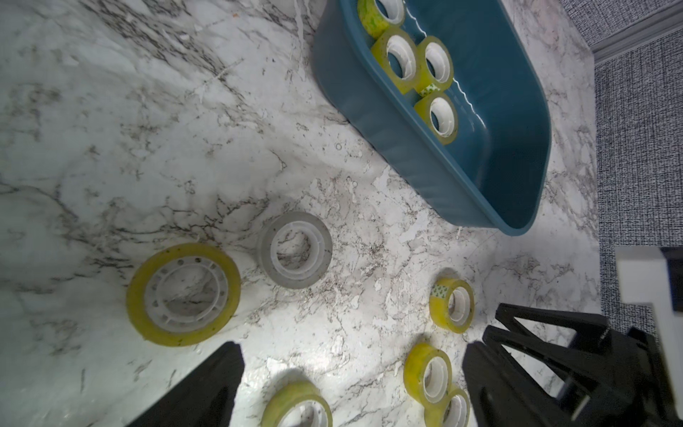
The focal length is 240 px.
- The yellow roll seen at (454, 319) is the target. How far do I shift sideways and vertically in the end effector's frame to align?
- right by 104 mm; down by 102 mm
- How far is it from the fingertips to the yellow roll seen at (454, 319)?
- about 180 mm
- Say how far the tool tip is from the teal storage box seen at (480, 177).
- about 256 mm
